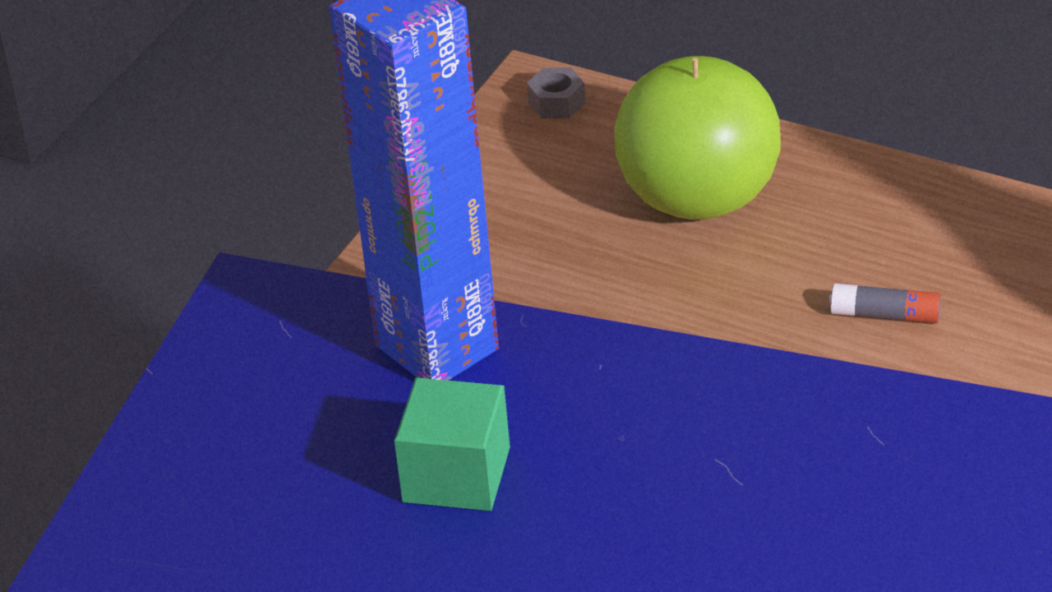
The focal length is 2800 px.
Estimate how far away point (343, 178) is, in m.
2.537
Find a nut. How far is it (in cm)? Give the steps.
Location: (555, 93)
Edges: (528, 92), (584, 92)
Span in the image = 584 - 528 = 56 px
Real span: about 2.9 cm
Depth = focal length * real span / span in the image = 2800 * 2.9 / 56 = 145.0 cm
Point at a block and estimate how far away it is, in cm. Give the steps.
Location: (452, 444)
Edges: (446, 505), (457, 382)
Span in the image = sqrt((457 - 446)^2 + (505 - 382)^2) = 123 px
Real span: about 5.4 cm
Depth = focal length * real span / span in the image = 2800 * 5.4 / 123 = 122.9 cm
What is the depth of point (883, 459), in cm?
123.9
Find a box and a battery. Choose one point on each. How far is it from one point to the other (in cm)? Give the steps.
Box: pixel (417, 180), depth: about 121.3 cm
Battery: pixel (885, 302), depth: about 130.0 cm
Offset across the image: about 22.0 cm
Depth offset = 130.0 - 121.3 = 8.7 cm
Total distance = sqrt(offset across the image^2 + depth offset^2) = sqrt(22.0^2 + 8.7^2) = 23.7 cm
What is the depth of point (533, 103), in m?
1.444
